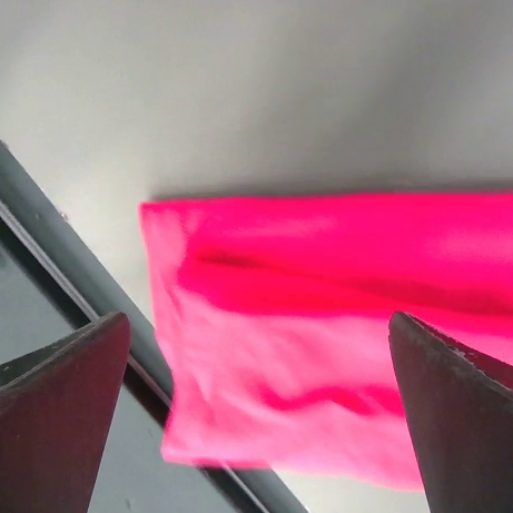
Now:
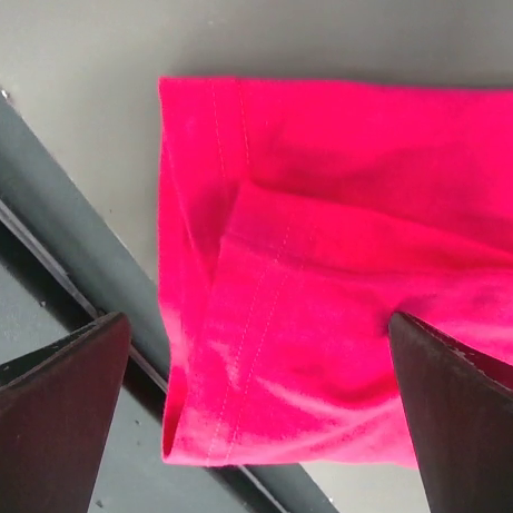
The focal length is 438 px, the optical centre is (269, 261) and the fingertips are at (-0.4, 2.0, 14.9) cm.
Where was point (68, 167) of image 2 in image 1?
[100, 256]
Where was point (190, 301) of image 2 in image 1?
[174, 338]
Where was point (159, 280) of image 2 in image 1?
[156, 325]
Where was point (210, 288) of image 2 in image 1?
[183, 327]
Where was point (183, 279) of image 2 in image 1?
[169, 323]
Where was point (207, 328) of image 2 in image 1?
[184, 356]
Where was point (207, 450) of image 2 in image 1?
[188, 444]
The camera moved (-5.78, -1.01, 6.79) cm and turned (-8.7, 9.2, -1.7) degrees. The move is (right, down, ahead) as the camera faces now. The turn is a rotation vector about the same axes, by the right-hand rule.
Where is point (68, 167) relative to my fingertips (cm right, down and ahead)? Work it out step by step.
Same point in image 1: (100, 256)
Lens distortion: small
With the camera's turn undone = (100, 256) rotated by (8.7, -9.2, 1.7) degrees = (11, 179)
Disparity in x = 11 - 68 = -57 px
Pixels from centre = 11 - 269 = -258 px
Depth = (focal length * move right - pixels from centre * move ahead) / disparity = (438 * (-5.78) - (-258) * 6.79) / (-57) = (-2531.64 - (-1751.82)) / (-57) = -779.82 / (-57) = 13.7 cm
Right of the camera = (x - centre x) * depth / focal length = (68 - 269) * 13.7 / 438 = -6.3 cm
Down from the camera = (y - centre y) * depth / focal length = (167 - 261) * 13.7 / 438 = -2.9 cm
Offset = (right, down, depth) - fingertips = (-6.3, -2.9, 13.7) - (-0.4, 2.0, 14.9) = (-5.9, -4.9, -1.2) cm
Between the fingers? no
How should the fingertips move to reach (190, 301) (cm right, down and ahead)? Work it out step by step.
Same point in image 1: (174, 338)
Lens distortion: small
With the camera's turn undone = (174, 338) rotated by (8.7, -9.2, 1.7) degrees = (98, 269)
Disparity in x = 98 - 190 = -92 px
Pixels from centre = 98 - 269 = -171 px
Depth = (focal length * move right - pixels from centre * move ahead) / disparity = (438 * (-5.78) - (-171) * 6.79) / (-92) = (-2531.64 - (-1161.09)) / (-92) = -1370.55 / (-92) = 14.9 cm
Right of the camera = (x - centre x) * depth / focal length = (190 - 269) * 14.9 / 438 = -2.7 cm
Down from the camera = (y - centre y) * depth / focal length = (301 - 261) * 14.9 / 438 = 1.4 cm
Offset = (right, down, depth) - fingertips = (-2.7, 1.4, 14.9) - (-0.4, 2.0, 14.9) = (-2.3, -0.6, 0.0) cm
Between the fingers? maybe
